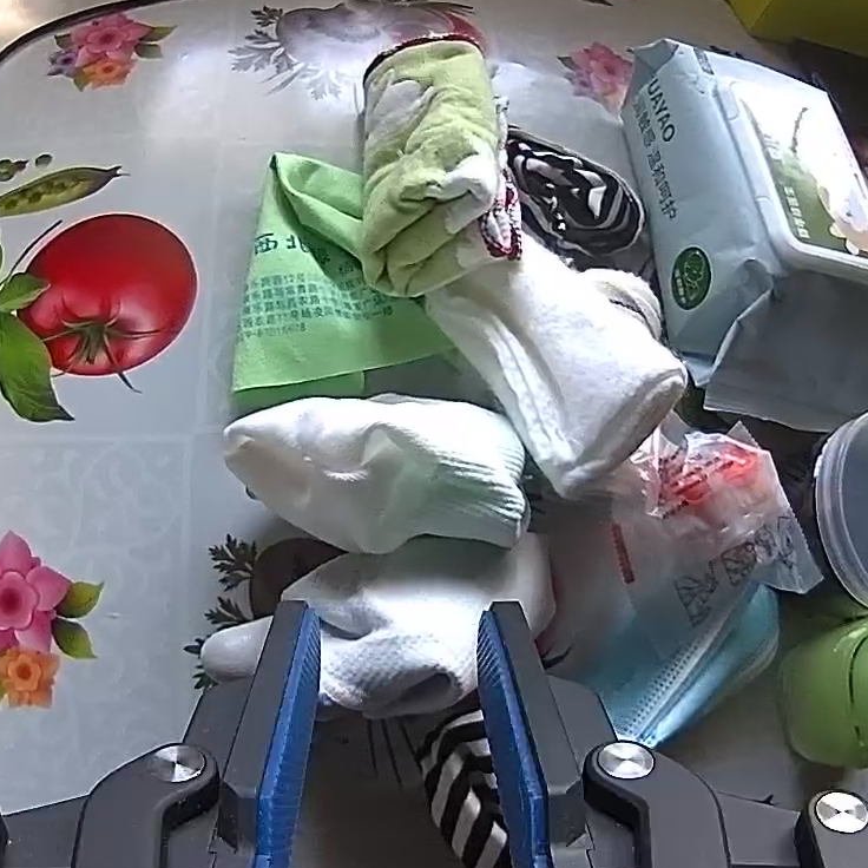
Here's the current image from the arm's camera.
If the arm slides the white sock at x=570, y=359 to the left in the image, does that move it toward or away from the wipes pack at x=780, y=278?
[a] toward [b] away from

[b] away from

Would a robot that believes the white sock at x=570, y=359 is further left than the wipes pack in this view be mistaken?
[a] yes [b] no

[b] no

